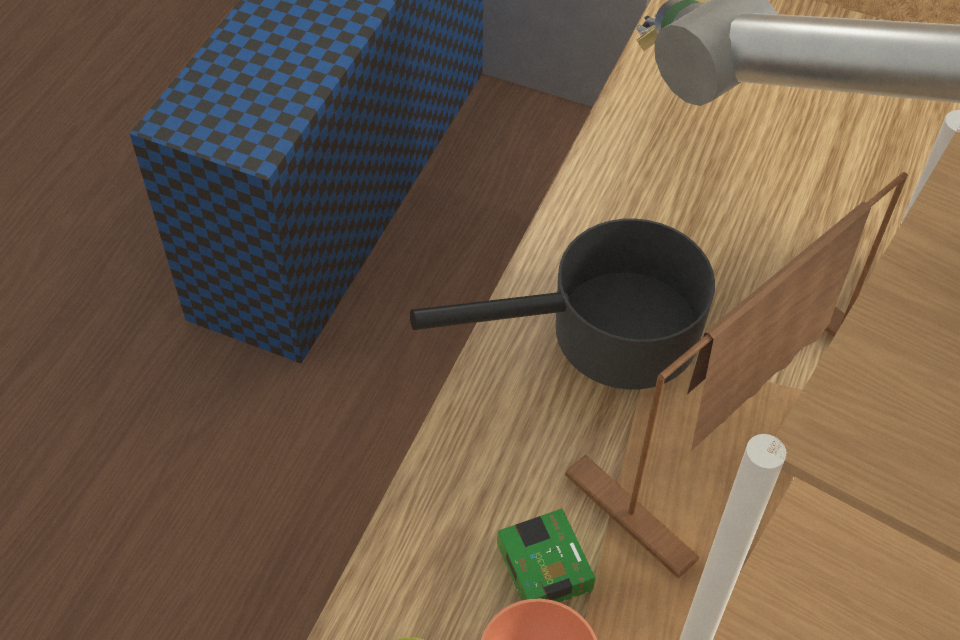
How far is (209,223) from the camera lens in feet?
6.587

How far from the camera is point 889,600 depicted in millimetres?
927

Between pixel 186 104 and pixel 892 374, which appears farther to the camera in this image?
pixel 186 104

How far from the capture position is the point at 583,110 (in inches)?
103.12

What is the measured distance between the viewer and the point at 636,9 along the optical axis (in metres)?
2.382

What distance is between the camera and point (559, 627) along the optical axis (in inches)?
48.33

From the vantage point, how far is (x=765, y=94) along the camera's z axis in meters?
1.688

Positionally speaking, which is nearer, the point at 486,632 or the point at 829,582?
the point at 829,582

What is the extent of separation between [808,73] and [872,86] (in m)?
0.070

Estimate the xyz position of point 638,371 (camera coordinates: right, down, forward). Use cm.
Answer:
(17.1, 5.6, 137.6)

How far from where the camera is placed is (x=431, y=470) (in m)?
1.347

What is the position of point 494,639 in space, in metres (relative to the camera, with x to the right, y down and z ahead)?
(0.014, 0.305, 1.213)

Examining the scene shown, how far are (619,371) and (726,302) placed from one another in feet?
0.613

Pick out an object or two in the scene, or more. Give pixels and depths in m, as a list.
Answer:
- box [545, 558]: 1.252 m

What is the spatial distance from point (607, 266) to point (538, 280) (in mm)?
83

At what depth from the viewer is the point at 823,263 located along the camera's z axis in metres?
1.215

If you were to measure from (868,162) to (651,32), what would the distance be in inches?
12.74

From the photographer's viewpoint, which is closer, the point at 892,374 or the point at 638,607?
the point at 892,374
